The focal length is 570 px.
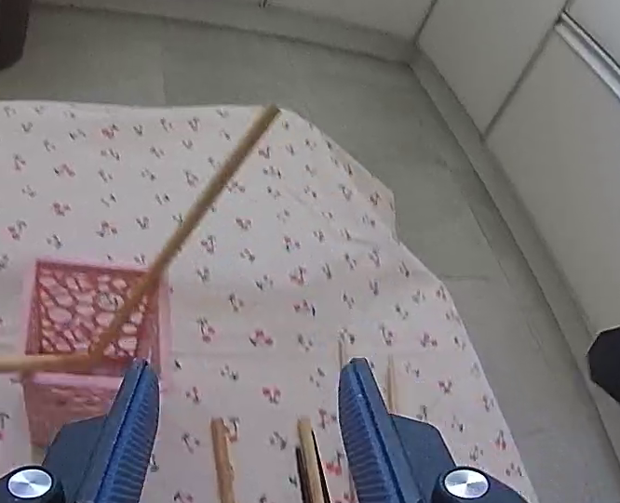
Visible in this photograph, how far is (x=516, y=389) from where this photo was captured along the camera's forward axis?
84.7 cm

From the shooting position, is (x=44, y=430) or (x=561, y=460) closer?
(x=44, y=430)

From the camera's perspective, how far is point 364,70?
1.35 metres

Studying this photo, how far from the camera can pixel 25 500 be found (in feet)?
0.23

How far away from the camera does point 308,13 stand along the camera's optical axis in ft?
4.13

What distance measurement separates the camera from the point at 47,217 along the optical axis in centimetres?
41.0

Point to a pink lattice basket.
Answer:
(92, 345)

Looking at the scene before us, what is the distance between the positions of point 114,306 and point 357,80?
1.12 meters

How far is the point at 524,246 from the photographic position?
1.08 metres

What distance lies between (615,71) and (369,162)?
502 millimetres

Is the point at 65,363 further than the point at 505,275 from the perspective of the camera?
No

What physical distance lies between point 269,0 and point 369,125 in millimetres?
366

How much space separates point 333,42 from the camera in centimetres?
134.1

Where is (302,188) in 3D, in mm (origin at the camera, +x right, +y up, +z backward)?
(-7, 60, -541)

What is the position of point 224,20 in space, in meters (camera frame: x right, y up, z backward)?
(-0.187, 0.525, -1.222)

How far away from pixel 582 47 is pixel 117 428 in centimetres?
102.4

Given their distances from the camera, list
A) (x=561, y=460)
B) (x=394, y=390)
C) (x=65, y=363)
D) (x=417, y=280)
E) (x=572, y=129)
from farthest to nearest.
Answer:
1. (x=572, y=129)
2. (x=561, y=460)
3. (x=417, y=280)
4. (x=394, y=390)
5. (x=65, y=363)

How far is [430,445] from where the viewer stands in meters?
0.10
